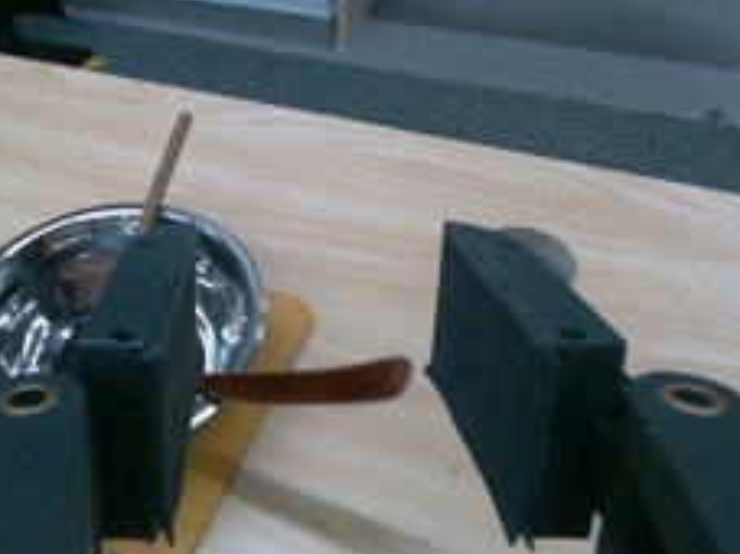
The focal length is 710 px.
If you stretched a string from the spot at (480,73) straight to the spot at (340,50), how long would it be? (Unit: m) A rough figure will do. Reply in plain English. Answer: Around 0.3 m.
need distance the spot at (11,255) to the spot at (418,66)
(Unit: m) A rough figure will do. Reply in plain English. Answer: ~1.4 m
In this picture, how far from the camera is the spot at (477,73)? (Unit: m) A rough figure will do. Reply in plain English. Answer: Estimated at 1.5 m.
Check which of the spot at (11,255) and the spot at (340,50) is farther from the camera. Reply in plain English. Answer: That would be the spot at (340,50).
does the spot at (503,138) sit further than 3 m away from the lens Answer: No.
Let me know the depth of the spot at (418,66). (Unit: m) A rough figure will do. Reply in plain English. Answer: It's 1.6 m away.
the depth at the spot at (480,73)? (Unit: m) A rough figure will do. Reply in plain English. Answer: 1.5 m from the camera.
What's the camera's distance to the spot at (285,448)? (Unit: m) A rough figure will do. Reply in plain English. Answer: It's roughly 0.3 m from the lens.
